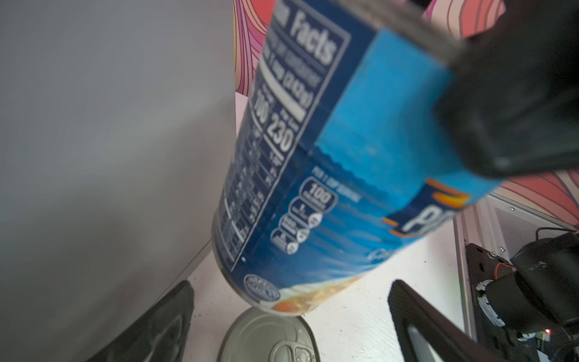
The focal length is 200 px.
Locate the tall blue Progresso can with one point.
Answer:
[313, 175]

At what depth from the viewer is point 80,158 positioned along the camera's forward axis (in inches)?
4.25

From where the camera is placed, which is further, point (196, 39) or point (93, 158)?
point (196, 39)

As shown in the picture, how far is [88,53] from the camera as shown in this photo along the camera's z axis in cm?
9.3

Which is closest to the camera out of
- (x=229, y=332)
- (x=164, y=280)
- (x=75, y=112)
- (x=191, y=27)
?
(x=75, y=112)

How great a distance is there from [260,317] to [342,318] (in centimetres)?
15.5

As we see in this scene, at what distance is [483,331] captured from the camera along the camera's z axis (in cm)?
27.7

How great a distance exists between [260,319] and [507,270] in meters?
0.426

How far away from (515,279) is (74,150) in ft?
1.508

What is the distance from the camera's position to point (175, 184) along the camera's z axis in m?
0.179

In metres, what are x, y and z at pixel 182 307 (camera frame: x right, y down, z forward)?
(-0.049, 0.055, 0.091)

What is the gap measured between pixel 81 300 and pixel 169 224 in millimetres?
71

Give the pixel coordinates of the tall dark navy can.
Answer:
[338,181]

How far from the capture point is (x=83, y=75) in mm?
95

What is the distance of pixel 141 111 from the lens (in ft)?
0.413

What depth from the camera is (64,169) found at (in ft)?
0.340

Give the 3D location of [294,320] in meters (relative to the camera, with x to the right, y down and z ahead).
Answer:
(0.003, 0.109, 0.164)

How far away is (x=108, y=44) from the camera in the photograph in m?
0.098

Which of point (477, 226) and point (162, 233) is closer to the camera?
point (162, 233)
